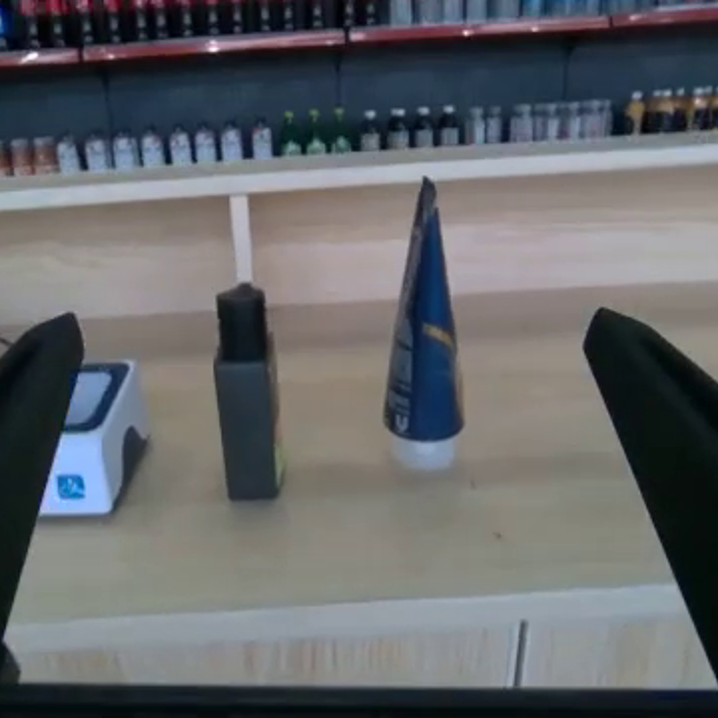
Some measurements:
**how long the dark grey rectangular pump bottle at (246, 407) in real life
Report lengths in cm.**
14.1

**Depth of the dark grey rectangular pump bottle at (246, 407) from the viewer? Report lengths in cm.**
39.9

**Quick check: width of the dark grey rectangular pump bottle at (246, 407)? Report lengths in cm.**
3.7

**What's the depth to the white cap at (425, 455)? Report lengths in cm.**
43.8

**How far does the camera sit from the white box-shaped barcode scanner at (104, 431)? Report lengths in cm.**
41.6

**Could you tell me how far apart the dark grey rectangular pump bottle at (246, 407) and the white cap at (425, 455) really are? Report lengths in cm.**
12.9

